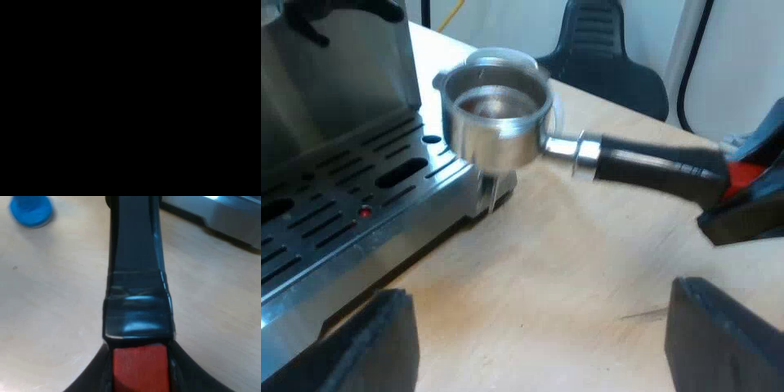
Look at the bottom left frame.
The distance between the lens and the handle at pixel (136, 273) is 9.6 centimeters.
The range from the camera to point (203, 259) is 30.8 centimeters.
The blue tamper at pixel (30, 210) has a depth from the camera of 28.7 centimeters.
